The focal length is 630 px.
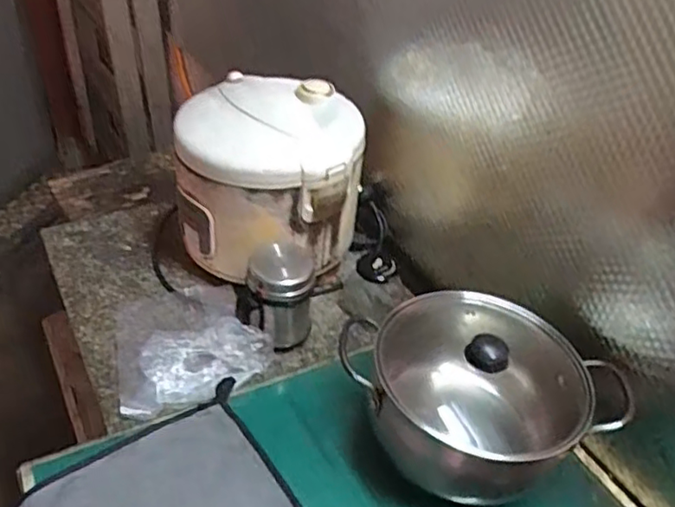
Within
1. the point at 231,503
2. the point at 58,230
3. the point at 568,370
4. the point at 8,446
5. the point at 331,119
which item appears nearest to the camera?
the point at 231,503

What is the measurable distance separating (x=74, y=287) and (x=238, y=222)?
27.8cm

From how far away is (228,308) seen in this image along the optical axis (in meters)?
0.887

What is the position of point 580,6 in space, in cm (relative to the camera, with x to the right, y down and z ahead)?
(24.2, -24.7, 66.2)

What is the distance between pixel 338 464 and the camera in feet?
2.542

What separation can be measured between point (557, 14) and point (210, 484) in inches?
24.19

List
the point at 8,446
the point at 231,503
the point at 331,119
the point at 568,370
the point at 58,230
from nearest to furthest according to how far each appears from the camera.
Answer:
1. the point at 231,503
2. the point at 568,370
3. the point at 331,119
4. the point at 58,230
5. the point at 8,446

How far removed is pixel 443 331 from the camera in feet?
2.541

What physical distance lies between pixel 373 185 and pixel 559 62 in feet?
1.259

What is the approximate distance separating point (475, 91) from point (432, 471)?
18.05 inches

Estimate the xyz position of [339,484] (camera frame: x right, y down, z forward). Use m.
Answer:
(0.002, 0.277, 0.759)

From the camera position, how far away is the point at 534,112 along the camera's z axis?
0.729 metres

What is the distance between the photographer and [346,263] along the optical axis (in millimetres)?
1021

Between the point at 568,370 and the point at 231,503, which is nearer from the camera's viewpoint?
the point at 231,503

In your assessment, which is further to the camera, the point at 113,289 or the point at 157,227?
the point at 157,227

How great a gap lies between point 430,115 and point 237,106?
0.886 feet

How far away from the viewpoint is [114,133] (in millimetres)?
2362

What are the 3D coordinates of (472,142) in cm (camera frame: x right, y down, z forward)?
(17.1, -14.1, 82.6)

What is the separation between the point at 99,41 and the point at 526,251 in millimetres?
1482

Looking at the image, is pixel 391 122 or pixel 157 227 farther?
pixel 157 227

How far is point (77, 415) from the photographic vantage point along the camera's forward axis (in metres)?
1.000

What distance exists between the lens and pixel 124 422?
2.455 ft

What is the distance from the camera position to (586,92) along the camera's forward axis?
0.684 m
